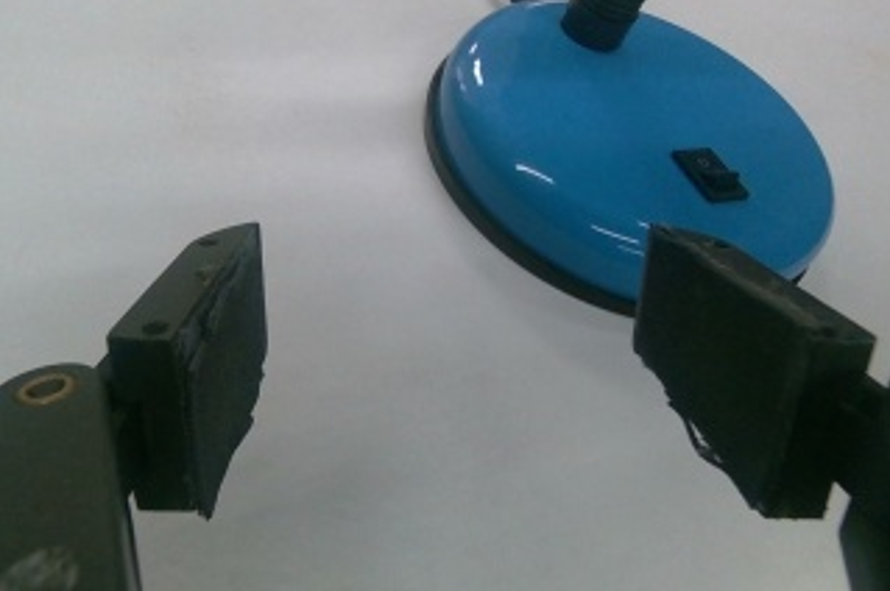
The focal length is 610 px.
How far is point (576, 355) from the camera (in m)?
0.164
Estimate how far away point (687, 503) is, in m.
0.144
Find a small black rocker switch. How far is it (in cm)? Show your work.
Location: (710, 174)
Edge pixels: (686, 150), (735, 200)
Size in pixels = sqrt((735 - 686)^2 + (200 - 150)^2) = 70 px
Real size: about 2.1 cm
Distance from the camera = focal length * real size / size in pixels = 610 * 2.1 / 70 = 18.3 cm
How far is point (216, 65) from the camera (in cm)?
20.8
